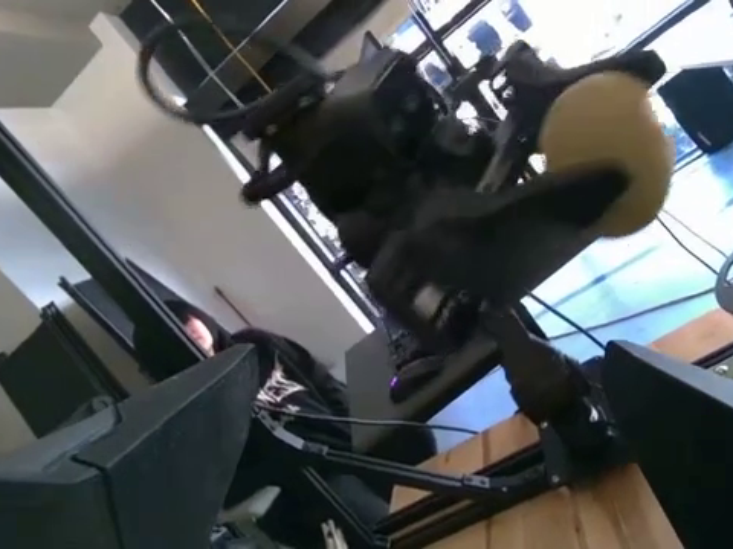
<question>I'm trying to figure out if the point at (11, 101) or the point at (142, 227) is closer to the camera. Which?</question>
<answer>The point at (11, 101) is nearer.</answer>
<question>Checking: how far is the point at (141, 375) from my camera right now?</question>
<answer>It's 8.9 feet away.</answer>
<question>What's the z-distance of the point at (187, 279) from the camera?</question>
<answer>I'd estimate 11.7 feet.</answer>
<question>Can you tell how far the point at (269, 278) is from the camera?</question>
<answer>Estimated at 11.9 feet.</answer>
<question>Depth to the point at (585, 278), please.</question>
<answer>The camera is 9.8 feet from the point at (585, 278).</answer>
